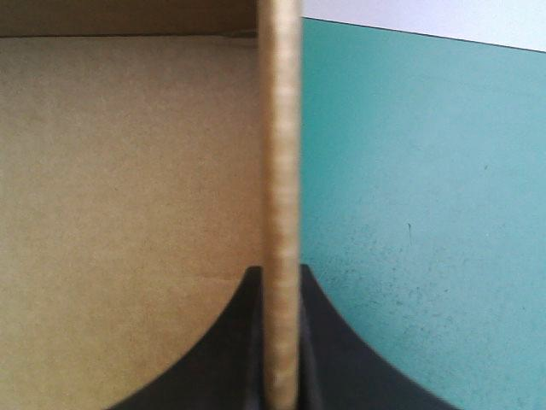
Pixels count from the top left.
Compared with the spot at (328, 359), is the spot at (530, 296) closer to the camera? Reply YES or NO. NO
Depth to the spot at (539, 106), please. 39.9 cm
distance from camera to the spot at (454, 347)? 33.6 cm
So how far away from us is the spot at (490, 272) in this picture? 35.2 cm
